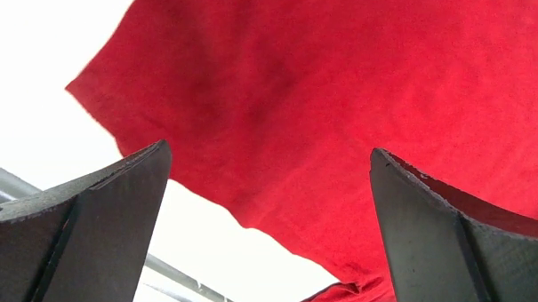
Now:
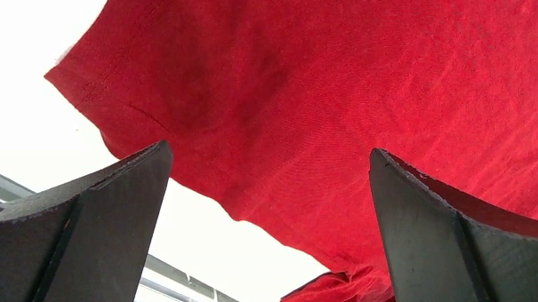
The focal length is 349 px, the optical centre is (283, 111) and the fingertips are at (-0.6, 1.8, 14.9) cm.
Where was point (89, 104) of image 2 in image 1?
[104, 114]
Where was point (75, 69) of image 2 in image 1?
[91, 82]
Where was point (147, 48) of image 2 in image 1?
[157, 62]
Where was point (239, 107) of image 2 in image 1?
[245, 117]
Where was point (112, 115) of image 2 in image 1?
[125, 125]
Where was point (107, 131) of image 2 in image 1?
[121, 139]
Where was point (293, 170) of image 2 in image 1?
[299, 178]
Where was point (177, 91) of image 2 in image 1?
[185, 102]
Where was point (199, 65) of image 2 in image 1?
[206, 77]
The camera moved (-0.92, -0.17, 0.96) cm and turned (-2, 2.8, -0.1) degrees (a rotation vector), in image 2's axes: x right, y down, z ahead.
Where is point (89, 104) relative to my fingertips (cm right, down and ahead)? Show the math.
Match in image 1: (104, 114)
Lens distortion: small
With the camera's turn undone = (104, 114) rotated by (2, -2.8, 0.1) degrees = (82, 101)
Parallax in x = 82 - 89 = -7 px, too small to triangulate
Depth by eye ~ 19.2 cm
Right of the camera = (x - centre x) * depth / focal length = (89 - 283) * 19.2 / 349 = -10.7 cm
Down from the camera = (y - centre y) * depth / focal length = (104 - 111) * 19.2 / 349 = -0.4 cm
Offset = (right, down, depth) - fingertips = (-10.7, -0.4, 19.2) - (-0.6, 1.8, 14.9) = (-10.1, -2.2, 4.3) cm
Between the fingers? no
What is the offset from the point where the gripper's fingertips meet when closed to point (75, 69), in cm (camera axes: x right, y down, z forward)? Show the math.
Match in image 1: (91, 82)
Lens distortion: small
With the camera's turn undone = (91, 82) rotated by (2, -2.8, 0.1) degrees = (67, 68)
Parallax in x = 67 - 75 = -8 px, too small to triangulate
Depth by eye ~ 17.8 cm
Right of the camera = (x - centre x) * depth / focal length = (75 - 283) * 17.8 / 349 = -10.6 cm
Down from the camera = (y - centre y) * depth / focal length = (69 - 111) * 17.8 / 349 = -2.1 cm
Offset = (right, down, depth) - fingertips = (-10.6, -2.1, 17.8) - (-0.6, 1.8, 14.9) = (-10.0, -3.9, 2.9) cm
Between the fingers? no
